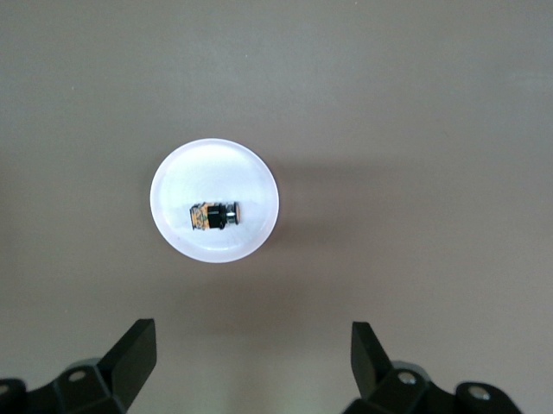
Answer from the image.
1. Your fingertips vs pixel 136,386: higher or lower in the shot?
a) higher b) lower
a)
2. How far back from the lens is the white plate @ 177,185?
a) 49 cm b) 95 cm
a)
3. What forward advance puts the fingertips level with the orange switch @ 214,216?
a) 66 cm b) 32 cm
b)
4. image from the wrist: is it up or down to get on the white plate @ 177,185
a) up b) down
a)
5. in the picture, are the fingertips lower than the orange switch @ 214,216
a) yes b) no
a)
